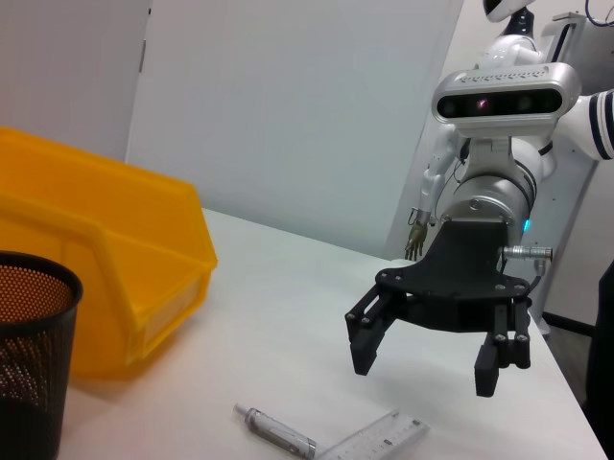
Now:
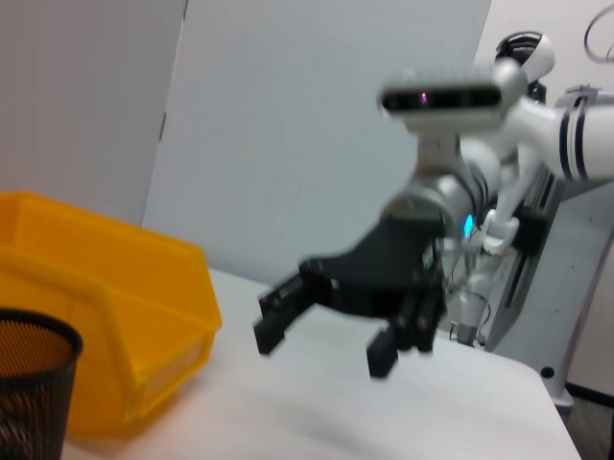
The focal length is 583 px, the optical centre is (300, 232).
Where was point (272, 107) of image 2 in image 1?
[259, 36]
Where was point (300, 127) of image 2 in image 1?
[289, 58]
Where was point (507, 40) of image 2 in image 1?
out of view
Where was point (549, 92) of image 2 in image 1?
[535, 21]
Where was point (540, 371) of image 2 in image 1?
hidden
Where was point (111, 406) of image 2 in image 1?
[112, 349]
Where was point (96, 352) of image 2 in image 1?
[94, 295]
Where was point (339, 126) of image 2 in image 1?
[329, 57]
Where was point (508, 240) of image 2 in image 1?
hidden
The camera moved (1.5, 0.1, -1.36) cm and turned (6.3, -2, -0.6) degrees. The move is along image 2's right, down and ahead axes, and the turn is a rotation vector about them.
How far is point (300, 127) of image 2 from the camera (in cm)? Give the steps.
Match in image 1: (289, 58)
Lens distortion: small
Corrected for the turn = (289, 58) rotated by (-6.3, 2, 0.6) degrees = (311, 126)
Parallax in x = 311 − 300 = 11 px
Pixels from centre = 311 − 300 = 11 px
Depth = (focal length × move right − pixels from centre × move ahead) ÷ parallax = (583 × 1.5 − 11 × (-1.36)) ÷ 11 = (874.5 − (-14.96)) ÷ 11 = 889.46 ÷ 11 = 80.9 cm
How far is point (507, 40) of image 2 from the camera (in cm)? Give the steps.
Match in image 1: out of view, so can't triangulate
Depth ≈ 196.1 cm
